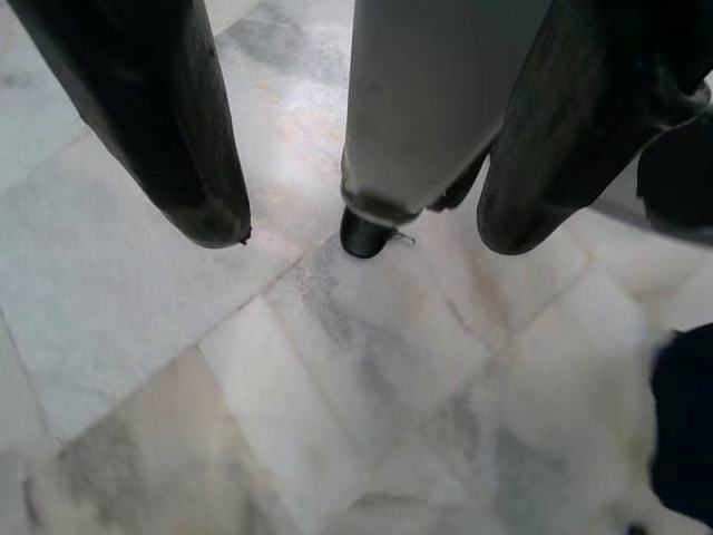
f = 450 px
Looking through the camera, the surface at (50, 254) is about 0.605m away.
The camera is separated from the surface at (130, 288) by 0.605m.
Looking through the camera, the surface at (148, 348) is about 0.605m away.
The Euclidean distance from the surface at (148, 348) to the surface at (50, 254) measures 0.183m.
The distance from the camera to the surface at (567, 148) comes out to 0.067m.
